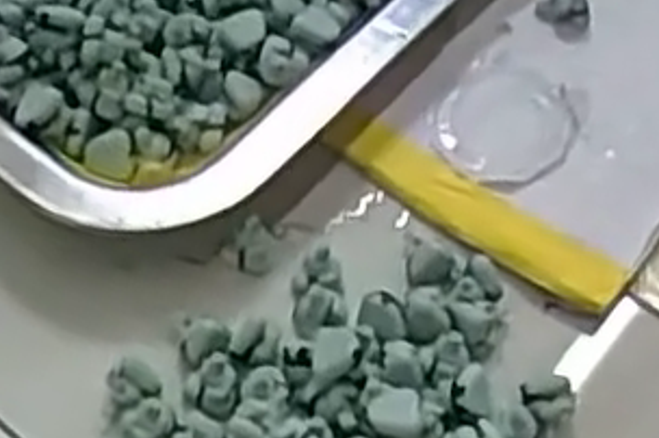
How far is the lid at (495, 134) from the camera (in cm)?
35.7
